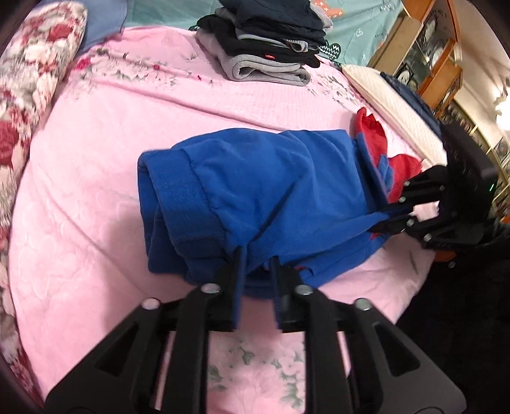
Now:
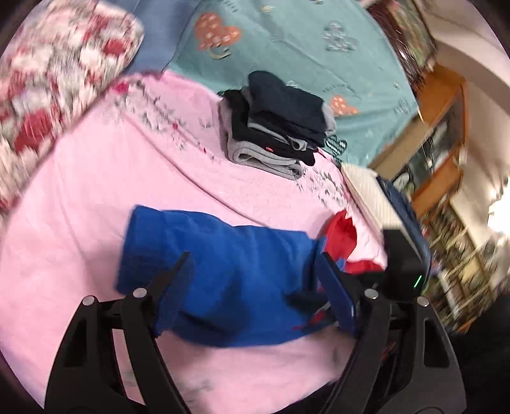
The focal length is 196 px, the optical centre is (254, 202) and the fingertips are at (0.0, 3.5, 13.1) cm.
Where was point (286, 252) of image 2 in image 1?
[335, 153]
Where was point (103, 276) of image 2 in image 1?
[129, 260]
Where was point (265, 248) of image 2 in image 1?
[313, 151]
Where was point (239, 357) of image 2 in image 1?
[332, 291]
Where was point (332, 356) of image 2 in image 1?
[411, 262]
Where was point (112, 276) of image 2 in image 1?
[141, 254]
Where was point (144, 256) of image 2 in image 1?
[178, 210]
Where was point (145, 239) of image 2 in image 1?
[171, 191]
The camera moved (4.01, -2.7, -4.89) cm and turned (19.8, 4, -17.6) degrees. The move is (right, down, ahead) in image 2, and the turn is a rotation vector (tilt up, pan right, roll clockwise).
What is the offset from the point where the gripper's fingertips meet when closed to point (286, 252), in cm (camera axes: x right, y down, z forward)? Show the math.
Same point in image 1: (335, 153)
Lens distortion: too large to triangulate
Depth by eye ≈ 28.8 cm
Right of the camera ≈ 4.7 cm
Down from the camera ≈ 7.6 cm
Offset = (right, down, depth) − fingertips = (4.7, 7.6, 28.8) − (0.0, 3.5, 13.1) = (4.7, 4.1, 15.7) cm
If I closed now, would that point be between the fingertips? no
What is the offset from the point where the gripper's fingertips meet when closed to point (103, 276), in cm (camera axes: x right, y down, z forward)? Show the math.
Same point in image 1: (129, 260)
Lens distortion: too large to triangulate
Depth by eye ≈ 15.1 cm
Right of the camera ≈ -16.2 cm
Down from the camera ≈ 7.8 cm
Offset = (right, down, depth) − fingertips = (-16.2, 7.8, 15.1) − (0.0, 3.5, 13.1) = (-16.2, 4.3, 2.0) cm
If I closed now, would that point be between the fingertips? no
